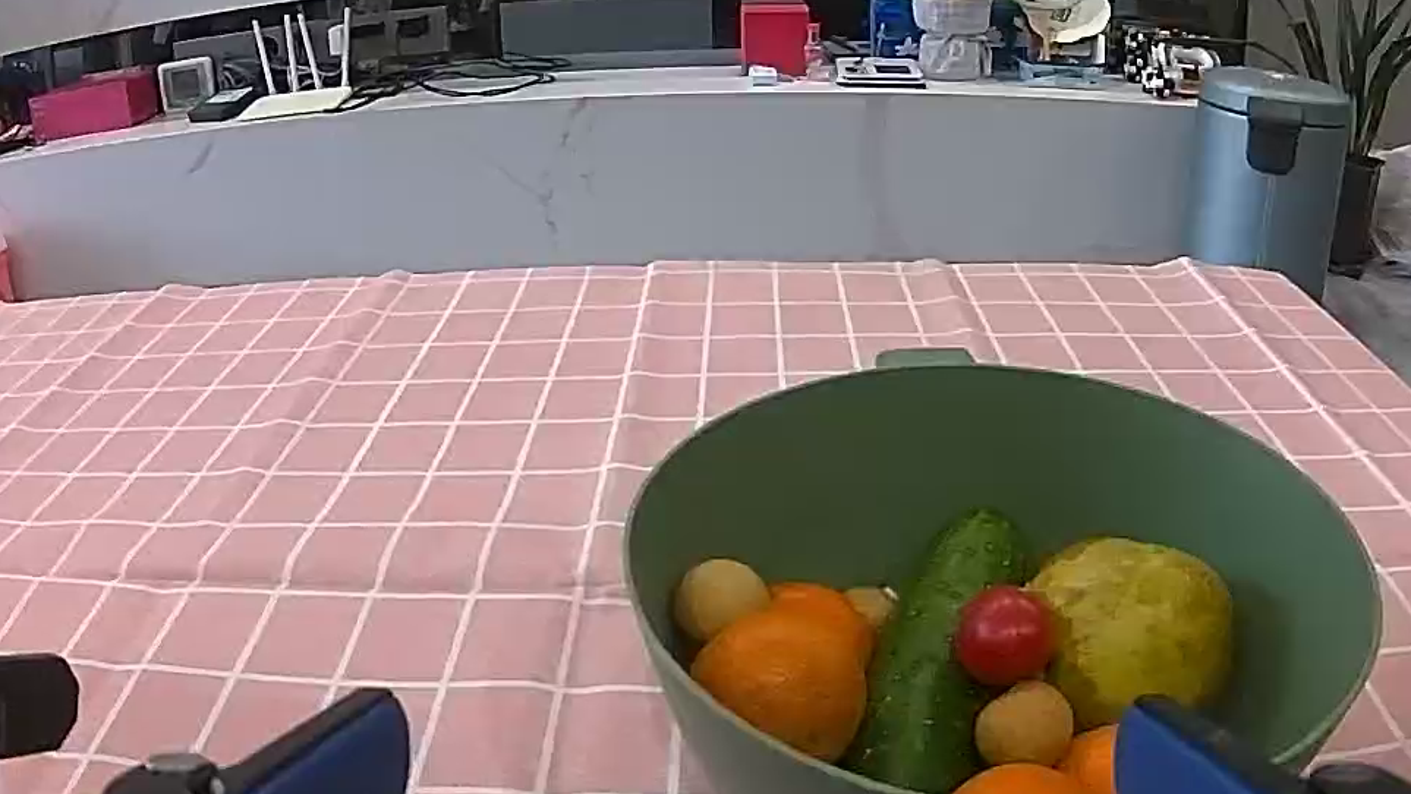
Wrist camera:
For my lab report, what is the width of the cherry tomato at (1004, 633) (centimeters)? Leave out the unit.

2.8

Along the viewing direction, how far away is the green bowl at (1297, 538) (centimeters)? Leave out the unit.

29.3

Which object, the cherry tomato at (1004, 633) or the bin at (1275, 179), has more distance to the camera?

bin

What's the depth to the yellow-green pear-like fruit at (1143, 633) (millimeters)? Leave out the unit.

283

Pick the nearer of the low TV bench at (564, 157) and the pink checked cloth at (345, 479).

pink checked cloth

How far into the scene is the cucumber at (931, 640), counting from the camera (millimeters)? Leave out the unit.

300

